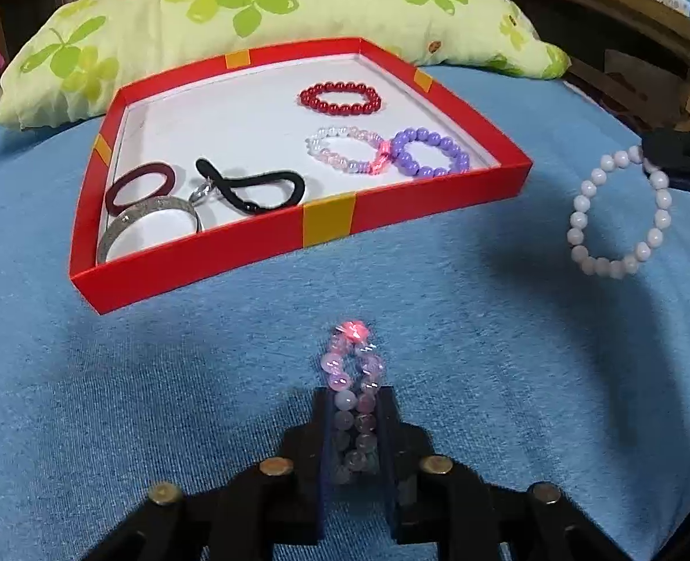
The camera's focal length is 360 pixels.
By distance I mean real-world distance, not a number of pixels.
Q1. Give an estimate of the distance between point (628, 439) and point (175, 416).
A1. About 206 millimetres.

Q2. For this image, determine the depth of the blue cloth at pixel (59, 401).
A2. About 116 millimetres.

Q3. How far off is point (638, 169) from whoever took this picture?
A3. About 296 millimetres.

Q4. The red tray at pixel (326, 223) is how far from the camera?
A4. About 168 millimetres.

